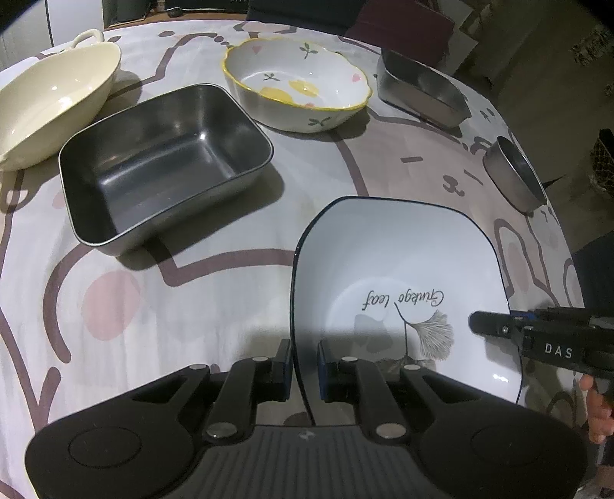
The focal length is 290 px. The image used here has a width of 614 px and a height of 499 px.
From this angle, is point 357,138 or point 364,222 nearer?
point 364,222

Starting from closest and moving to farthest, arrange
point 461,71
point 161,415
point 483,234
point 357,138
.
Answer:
point 161,415 → point 483,234 → point 357,138 → point 461,71

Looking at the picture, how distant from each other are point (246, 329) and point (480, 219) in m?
0.284

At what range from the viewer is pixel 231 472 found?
0.046 meters

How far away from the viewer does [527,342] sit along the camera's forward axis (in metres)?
0.144

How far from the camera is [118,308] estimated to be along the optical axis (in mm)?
158

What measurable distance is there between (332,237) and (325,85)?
0.219m

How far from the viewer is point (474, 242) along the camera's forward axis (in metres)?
0.204

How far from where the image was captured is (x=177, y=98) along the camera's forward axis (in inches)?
6.97

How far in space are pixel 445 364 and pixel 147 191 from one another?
0.267 meters

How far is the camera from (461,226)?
0.661ft

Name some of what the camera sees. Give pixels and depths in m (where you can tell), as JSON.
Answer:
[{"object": "bunny-print tablecloth", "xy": [191, 307], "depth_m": 0.172}, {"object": "floral bowl", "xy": [295, 84], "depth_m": 0.263}, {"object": "cream handled bowl", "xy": [50, 100]}, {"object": "white square plate", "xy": [399, 268], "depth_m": 0.209}, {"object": "steel rectangular tray", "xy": [165, 161], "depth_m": 0.199}]

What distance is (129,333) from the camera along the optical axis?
155mm

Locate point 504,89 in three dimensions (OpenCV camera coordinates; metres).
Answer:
(1.952, -1.882, 1.825)

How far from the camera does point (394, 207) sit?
189 mm

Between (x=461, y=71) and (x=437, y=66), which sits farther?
(x=461, y=71)

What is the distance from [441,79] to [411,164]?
20.9 cm

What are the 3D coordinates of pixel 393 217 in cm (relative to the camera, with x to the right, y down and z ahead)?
(6.2, -4.4, 19.4)
